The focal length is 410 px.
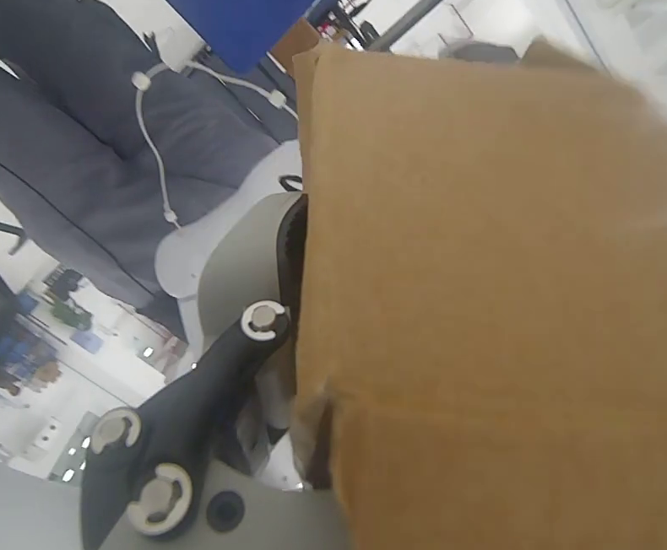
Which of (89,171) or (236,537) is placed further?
(89,171)

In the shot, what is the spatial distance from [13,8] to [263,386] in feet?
2.472

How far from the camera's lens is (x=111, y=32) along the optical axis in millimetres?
607

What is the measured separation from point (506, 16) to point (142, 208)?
676.4 cm

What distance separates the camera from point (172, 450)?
67 millimetres

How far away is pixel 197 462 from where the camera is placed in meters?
0.067

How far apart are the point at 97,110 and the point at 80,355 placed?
590.6 cm

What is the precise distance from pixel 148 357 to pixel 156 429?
21.744ft

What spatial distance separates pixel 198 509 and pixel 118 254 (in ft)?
2.256

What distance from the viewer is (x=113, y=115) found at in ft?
2.024

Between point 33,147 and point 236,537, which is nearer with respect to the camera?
point 236,537

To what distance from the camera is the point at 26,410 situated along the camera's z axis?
16.668 ft

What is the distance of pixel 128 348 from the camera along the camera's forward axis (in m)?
5.839

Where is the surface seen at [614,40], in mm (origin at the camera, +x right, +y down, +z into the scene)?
(3572, -2944, 4809)

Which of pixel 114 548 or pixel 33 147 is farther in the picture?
pixel 33 147

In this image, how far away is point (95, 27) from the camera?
58.8 cm

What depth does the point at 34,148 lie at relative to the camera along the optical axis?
1.857ft

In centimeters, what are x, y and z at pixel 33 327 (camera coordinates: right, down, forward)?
(-385.1, 69.4, 501.8)

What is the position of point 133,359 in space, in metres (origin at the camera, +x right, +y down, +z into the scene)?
(-2.914, 1.242, 5.890)

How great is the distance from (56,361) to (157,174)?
19.053 feet

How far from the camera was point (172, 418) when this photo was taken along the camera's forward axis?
0.071 m
